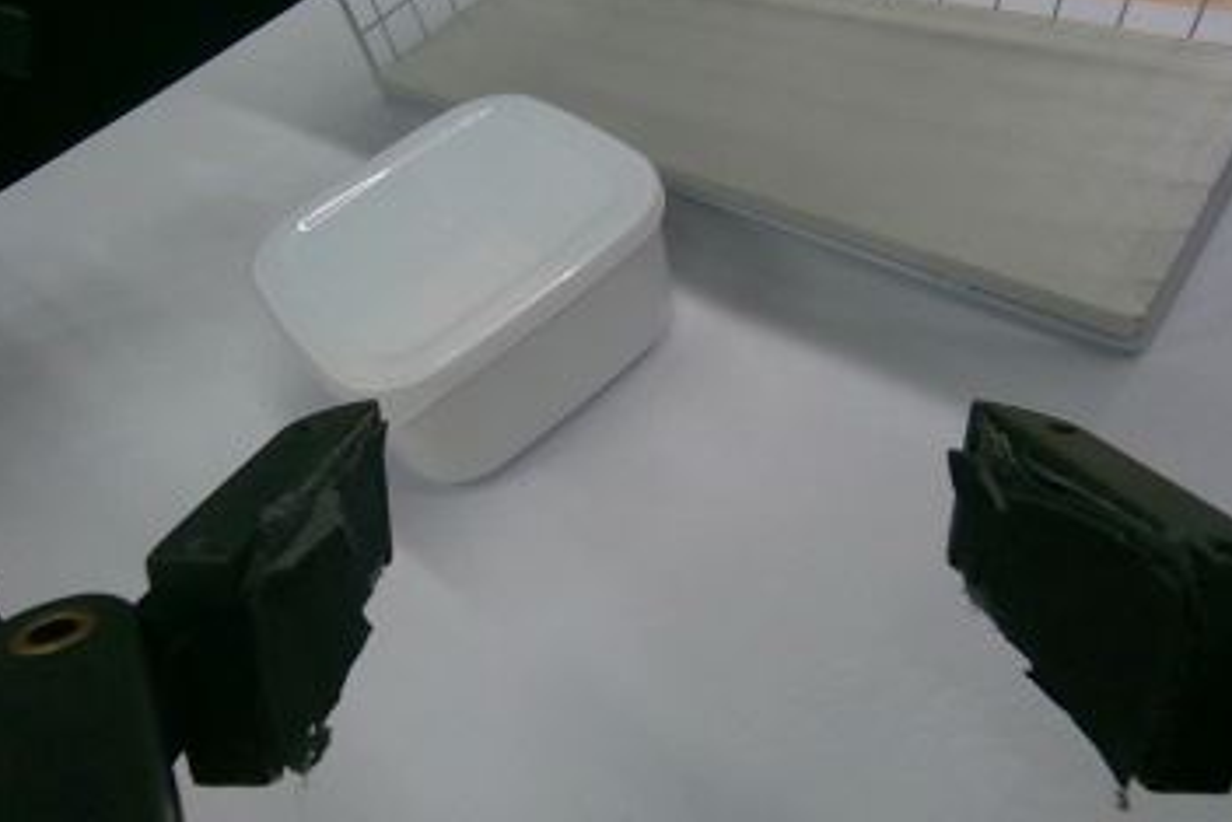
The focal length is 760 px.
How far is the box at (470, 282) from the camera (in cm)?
24.0
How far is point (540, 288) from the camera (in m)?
0.221
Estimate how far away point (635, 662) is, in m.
0.216
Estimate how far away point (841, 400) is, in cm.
25.1
